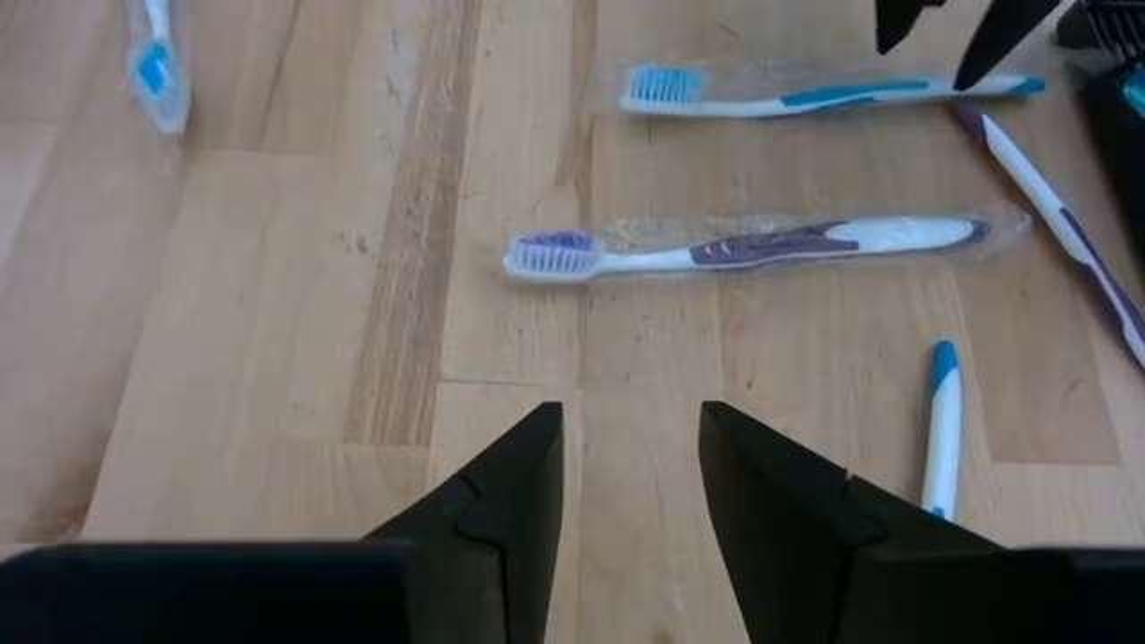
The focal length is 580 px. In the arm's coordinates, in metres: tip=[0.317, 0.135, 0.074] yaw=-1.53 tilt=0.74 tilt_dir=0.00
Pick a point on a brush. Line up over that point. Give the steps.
Brush: at (562, 256)
Where the gripper would land: (599, 475)
Gap right in the picture ~ -0.013 m
Gap up in the picture ~ 0.068 m
Picture right, in the arm's axes = (cos(yaw), sin(yaw)) = (cos(-1.53), sin(-1.53)) = (0.041, -0.999)
Picture up, in the arm's axes = (-sin(yaw), cos(yaw)) = (0.999, 0.041)
Move = gap right * picture right + gap up * picture up = -0.013 * (0.041, -0.999) + 0.068 * (0.999, 0.041) = (0.067, 0.016) m
Goal = tip + move = (0.317, 0.135) + (0.067, 0.016) = (0.384, 0.151) m
Length of the move = sqrt(0.067**2 + 0.016**2) = 0.069 m
Lined up already (within 0.02 m)? 0.069 >= 0.02, so no
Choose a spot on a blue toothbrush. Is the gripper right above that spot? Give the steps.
Blue toothbrush: at (666, 90)
Where the gripper would land: (599, 475)
Gap right in the picture ~ 0.027 m
Gap up in the picture ~ 0.147 m
Picture right, in the arm's axes = (cos(yaw), sin(yaw)) = (cos(-1.53), sin(-1.53)) = (0.041, -0.999)
Picture up, in the arm's axes = (-sin(yaw), cos(yaw)) = (0.999, 0.041)
Move = gap right * picture right + gap up * picture up = 0.027 * (0.041, -0.999) + 0.147 * (0.999, 0.041) = (0.148, -0.021) m
Goal = tip + move = (0.317, 0.135) + (0.148, -0.021) = (0.465, 0.114) m
Length of the move = sqrt(0.148**2 + (-0.021)**2) = 0.149 m
Lined up (within 0.02 m)? 0.149 >= 0.02, so no
